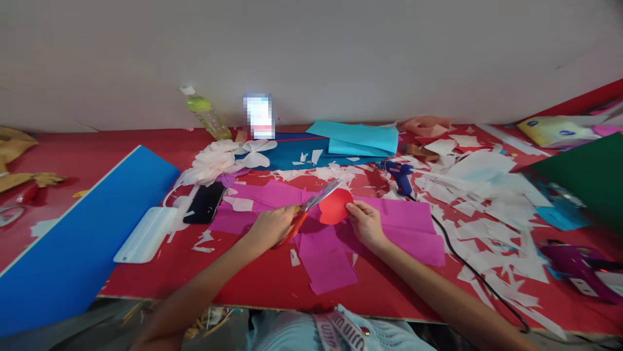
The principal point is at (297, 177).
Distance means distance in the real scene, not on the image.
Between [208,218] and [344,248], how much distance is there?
33.0 cm

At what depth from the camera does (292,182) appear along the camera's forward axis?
1.416 ft

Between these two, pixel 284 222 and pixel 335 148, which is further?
pixel 335 148

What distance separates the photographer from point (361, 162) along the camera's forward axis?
18.11 inches

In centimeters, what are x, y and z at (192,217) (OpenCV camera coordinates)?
(-26.4, 13.4, 38.5)

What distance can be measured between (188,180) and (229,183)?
10.1cm

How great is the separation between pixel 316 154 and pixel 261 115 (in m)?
0.247

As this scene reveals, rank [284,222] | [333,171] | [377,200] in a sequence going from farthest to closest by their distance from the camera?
1. [333,171]
2. [377,200]
3. [284,222]

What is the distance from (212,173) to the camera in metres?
0.423

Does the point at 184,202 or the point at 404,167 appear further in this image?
the point at 184,202

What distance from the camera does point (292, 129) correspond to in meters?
0.532

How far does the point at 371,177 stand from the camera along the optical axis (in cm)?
42.7

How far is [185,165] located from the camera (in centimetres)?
50.8

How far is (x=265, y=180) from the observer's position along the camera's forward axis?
442 mm

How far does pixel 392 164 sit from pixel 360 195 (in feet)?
0.402

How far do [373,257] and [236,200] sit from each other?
1.155 feet

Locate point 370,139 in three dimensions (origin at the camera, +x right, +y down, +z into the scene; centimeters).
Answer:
(22.3, -15.2, 46.6)

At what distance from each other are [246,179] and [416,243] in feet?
1.464

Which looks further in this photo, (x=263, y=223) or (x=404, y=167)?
(x=404, y=167)

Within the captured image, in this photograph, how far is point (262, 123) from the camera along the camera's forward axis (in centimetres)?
50.4

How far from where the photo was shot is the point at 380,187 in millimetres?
407

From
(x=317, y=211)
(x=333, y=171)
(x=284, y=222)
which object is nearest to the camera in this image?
(x=284, y=222)

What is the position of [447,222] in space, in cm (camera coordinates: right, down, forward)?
(34.2, 13.6, 34.6)
